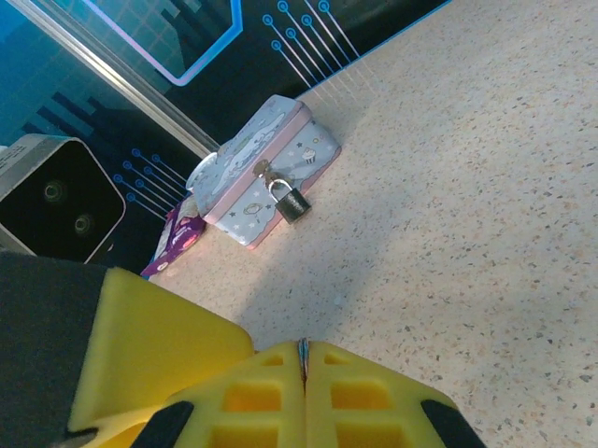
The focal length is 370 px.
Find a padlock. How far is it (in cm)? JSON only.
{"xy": [293, 205], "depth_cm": 40.9}
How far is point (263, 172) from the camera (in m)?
0.412
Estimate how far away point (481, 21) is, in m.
0.394
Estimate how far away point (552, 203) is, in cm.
22.4
